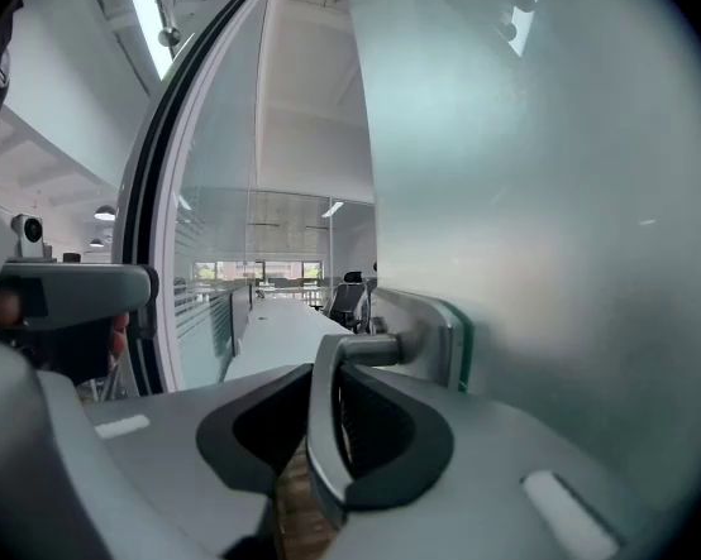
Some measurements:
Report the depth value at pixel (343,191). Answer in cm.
Depth: 320.6 cm.
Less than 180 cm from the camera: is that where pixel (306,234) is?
No
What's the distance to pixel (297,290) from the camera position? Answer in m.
The depth is 3.270 m.
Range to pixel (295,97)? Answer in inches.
Roughly 82.8 in.
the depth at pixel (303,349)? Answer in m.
It's about 0.859 m away.
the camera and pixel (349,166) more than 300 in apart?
No
